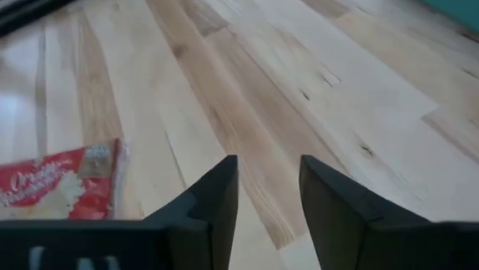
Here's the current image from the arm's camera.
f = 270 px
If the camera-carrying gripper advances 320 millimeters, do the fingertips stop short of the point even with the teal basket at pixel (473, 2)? Nope.
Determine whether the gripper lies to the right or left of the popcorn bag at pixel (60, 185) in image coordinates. Right.
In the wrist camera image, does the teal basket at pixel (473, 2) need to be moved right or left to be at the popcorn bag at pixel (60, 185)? Left.
